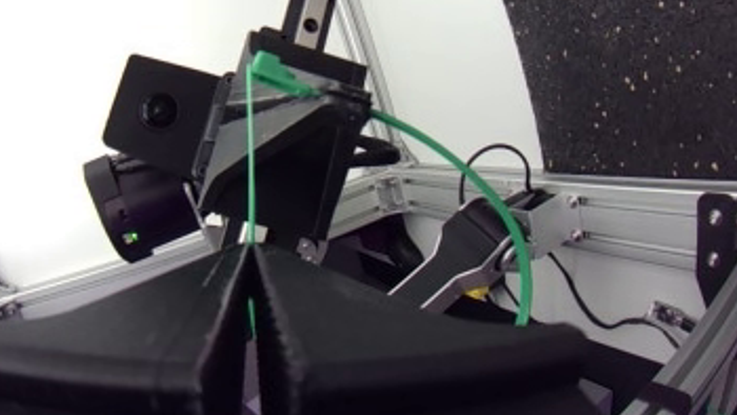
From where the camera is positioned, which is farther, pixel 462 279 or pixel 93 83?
pixel 93 83

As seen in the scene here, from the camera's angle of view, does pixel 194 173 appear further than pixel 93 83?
No

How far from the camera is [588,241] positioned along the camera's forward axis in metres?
0.50

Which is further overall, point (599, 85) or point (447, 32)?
point (447, 32)

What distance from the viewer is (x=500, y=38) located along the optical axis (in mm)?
552

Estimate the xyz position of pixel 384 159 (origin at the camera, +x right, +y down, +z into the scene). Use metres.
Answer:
(0.010, -0.029, 0.293)

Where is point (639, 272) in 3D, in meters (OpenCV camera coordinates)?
(0.313, 0.085, 0.483)

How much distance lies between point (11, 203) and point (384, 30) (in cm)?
68.6

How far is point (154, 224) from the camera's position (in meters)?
0.24

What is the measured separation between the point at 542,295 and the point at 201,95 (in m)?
0.59

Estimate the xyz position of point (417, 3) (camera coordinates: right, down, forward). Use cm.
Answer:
(8.3, -29.5, 66.1)

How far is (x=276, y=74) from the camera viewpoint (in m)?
0.10

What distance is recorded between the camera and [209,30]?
72.2cm

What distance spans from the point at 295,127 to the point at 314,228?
0.07 metres

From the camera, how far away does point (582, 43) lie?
43.7 centimetres

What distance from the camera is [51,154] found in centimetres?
63.0

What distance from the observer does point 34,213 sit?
62.9cm

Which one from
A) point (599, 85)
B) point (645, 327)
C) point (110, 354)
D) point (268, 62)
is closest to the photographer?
point (110, 354)

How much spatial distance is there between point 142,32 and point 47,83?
0.589ft

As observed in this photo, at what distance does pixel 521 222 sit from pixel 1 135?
754 mm

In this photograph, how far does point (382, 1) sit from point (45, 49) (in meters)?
0.56

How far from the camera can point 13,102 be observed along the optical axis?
0.59m

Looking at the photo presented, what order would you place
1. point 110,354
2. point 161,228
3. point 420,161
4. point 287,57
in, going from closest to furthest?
point 110,354
point 287,57
point 161,228
point 420,161
